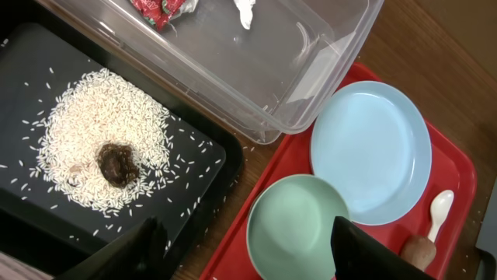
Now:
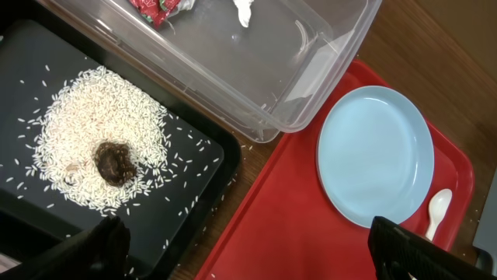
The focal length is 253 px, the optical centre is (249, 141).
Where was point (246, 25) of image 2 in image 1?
[248, 27]
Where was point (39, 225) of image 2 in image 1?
[42, 226]
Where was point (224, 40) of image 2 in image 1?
[226, 42]
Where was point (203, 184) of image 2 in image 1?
[205, 185]
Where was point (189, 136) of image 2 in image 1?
[192, 137]
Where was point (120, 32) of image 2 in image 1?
[123, 34]
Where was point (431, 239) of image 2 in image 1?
[432, 240]
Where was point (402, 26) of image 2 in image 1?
[403, 28]
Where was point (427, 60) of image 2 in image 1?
[428, 61]
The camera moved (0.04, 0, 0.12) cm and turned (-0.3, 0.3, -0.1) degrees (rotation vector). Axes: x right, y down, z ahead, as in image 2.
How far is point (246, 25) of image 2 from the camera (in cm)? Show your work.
Match in image 1: (248, 27)
Lens distortion: small
Without the rotation = (248, 27) rotated by (0.3, -0.3, 0.1) degrees = (247, 25)
Parallax in x = 247 - 246 = 1 px, too small to triangulate
Depth by eye ≈ 30.0 cm
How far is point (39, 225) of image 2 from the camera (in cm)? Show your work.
Match in image 1: (42, 226)
Lens distortion: small
Without the rotation = (42, 226) rotated by (0.3, -0.3, 0.1) degrees = (40, 225)
Parallax in x = 40 - 39 = 1 px, too small to triangulate
Depth by eye ≈ 23.9 cm
